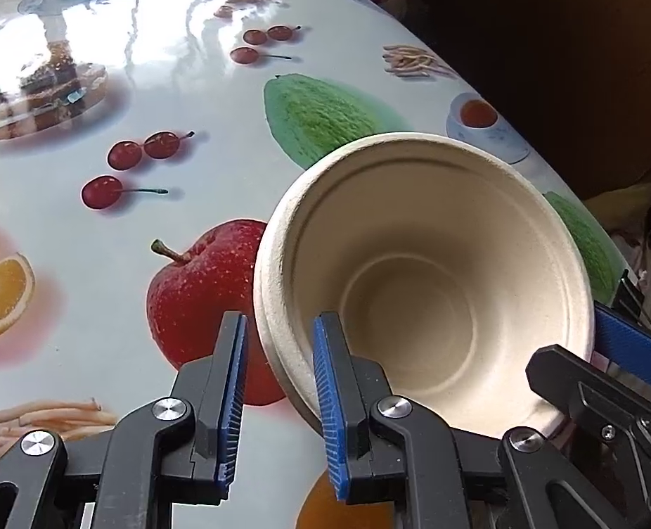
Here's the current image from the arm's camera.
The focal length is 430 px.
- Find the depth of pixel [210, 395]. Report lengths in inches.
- 3 inches
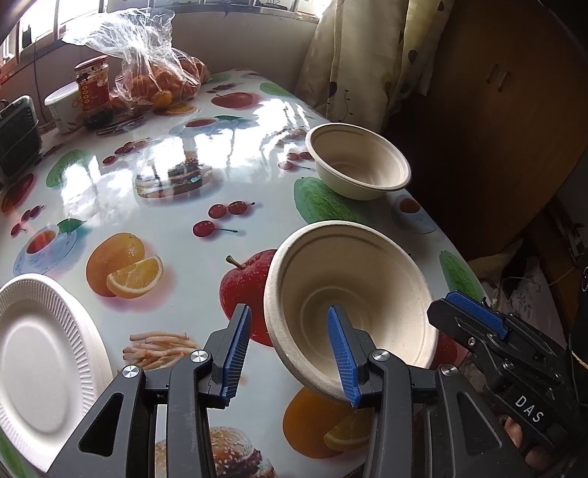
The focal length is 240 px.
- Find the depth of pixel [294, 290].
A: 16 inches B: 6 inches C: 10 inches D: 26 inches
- B
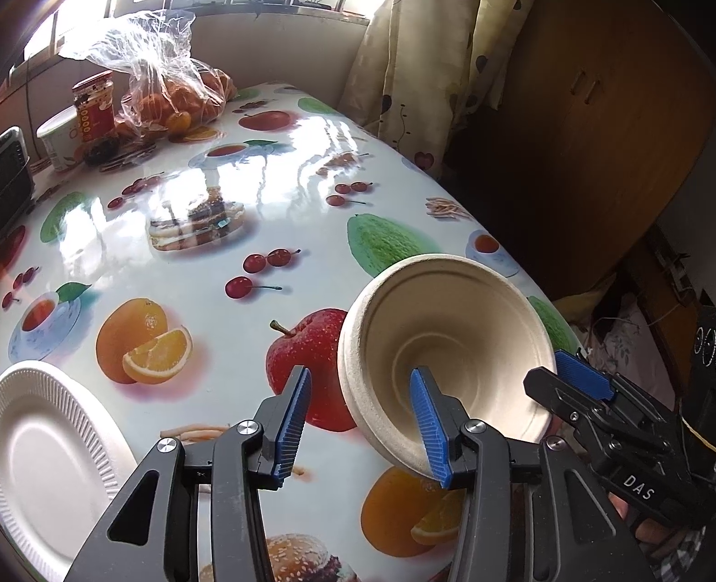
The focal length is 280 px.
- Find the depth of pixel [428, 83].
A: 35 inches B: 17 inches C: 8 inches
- B
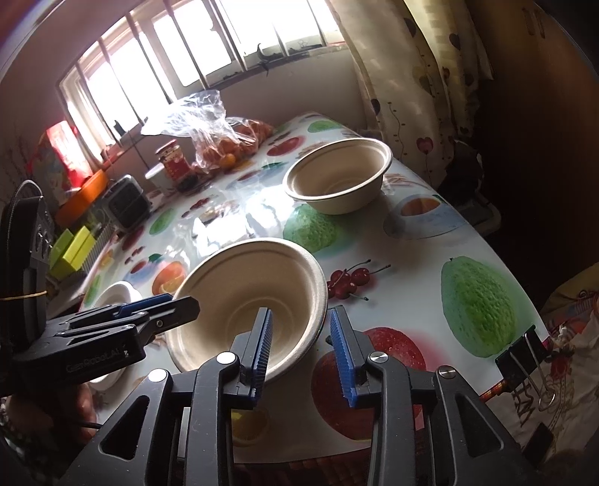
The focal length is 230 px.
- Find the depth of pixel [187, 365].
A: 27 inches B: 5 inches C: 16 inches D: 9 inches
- B
